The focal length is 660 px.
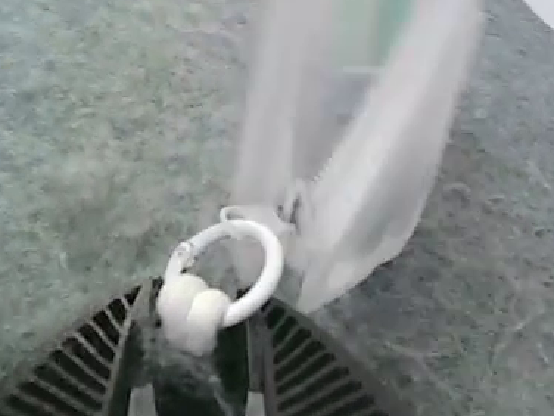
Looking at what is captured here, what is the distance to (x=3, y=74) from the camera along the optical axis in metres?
0.32

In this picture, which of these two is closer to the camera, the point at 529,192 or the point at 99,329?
the point at 99,329

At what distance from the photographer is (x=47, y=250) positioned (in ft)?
0.89

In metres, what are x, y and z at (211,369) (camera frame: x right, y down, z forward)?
(-0.012, 0.028, 0.118)

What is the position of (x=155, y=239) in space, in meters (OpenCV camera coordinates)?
(-0.053, 0.014, 0.288)

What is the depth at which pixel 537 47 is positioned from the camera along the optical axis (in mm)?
451

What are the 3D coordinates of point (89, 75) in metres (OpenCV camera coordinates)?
(-0.095, -0.067, 0.329)

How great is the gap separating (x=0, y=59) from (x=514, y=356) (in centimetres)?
27.9

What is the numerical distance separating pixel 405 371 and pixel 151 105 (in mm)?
173

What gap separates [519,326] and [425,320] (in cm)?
4.7

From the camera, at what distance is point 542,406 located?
0.30m

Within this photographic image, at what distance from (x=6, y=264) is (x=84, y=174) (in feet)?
0.18

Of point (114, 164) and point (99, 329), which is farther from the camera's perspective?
point (114, 164)

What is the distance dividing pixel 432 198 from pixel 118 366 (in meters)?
0.27

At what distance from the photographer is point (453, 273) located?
32.3 cm

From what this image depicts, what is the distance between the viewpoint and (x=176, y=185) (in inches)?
12.11

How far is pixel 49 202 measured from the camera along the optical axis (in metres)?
0.28

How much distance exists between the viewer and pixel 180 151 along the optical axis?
0.32 meters

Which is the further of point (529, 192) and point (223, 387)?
point (529, 192)

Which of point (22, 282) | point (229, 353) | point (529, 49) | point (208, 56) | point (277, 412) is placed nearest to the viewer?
point (277, 412)

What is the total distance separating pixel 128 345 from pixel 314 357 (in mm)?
31

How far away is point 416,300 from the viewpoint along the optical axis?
0.31 metres

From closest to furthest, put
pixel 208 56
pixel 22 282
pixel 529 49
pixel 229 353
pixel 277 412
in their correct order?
pixel 277 412 → pixel 229 353 → pixel 22 282 → pixel 208 56 → pixel 529 49
